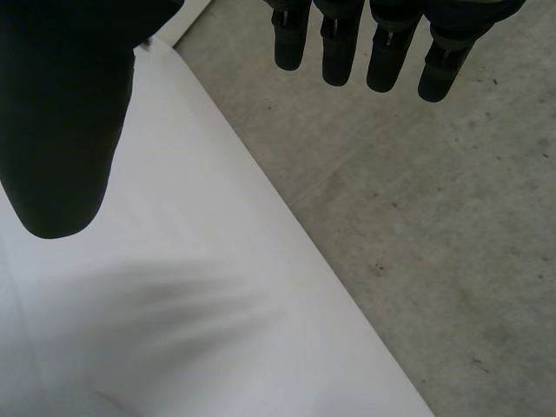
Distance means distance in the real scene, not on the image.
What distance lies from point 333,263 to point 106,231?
477mm

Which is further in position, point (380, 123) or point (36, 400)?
point (380, 123)

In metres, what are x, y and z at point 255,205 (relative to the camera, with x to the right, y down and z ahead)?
(-0.032, 0.000, 0.570)

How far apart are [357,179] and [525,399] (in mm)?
429

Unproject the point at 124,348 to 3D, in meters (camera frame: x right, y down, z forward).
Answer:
(-0.092, 0.088, 0.208)

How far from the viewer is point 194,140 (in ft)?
1.808

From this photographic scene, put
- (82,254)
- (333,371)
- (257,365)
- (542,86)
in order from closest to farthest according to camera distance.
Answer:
1. (82,254)
2. (257,365)
3. (333,371)
4. (542,86)

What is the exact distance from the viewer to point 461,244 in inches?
22.33

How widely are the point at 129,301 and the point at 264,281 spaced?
0.194 m

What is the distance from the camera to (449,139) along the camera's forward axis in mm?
595

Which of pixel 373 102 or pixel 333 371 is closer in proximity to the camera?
pixel 333 371

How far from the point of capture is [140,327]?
0.747 ft

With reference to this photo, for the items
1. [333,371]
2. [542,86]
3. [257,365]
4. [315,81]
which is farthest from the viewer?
[315,81]

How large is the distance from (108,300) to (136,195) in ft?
0.419

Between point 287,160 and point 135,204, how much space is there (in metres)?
0.460

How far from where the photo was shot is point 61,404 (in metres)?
0.163

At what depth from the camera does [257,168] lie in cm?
74.7

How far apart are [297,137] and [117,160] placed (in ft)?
1.484

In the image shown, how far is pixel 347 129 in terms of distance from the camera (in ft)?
2.243

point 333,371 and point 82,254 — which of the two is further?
point 333,371

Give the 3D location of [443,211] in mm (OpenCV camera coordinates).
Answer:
(290, 10, 586)

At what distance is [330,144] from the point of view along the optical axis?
2.286 feet

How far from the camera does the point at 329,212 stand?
2.232ft
